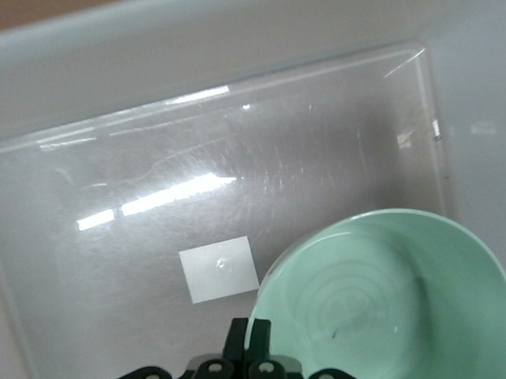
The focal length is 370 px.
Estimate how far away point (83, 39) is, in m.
0.132
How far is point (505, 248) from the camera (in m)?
0.214
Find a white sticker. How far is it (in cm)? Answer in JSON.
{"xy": [220, 268], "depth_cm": 23.3}
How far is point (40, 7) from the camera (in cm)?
21.2
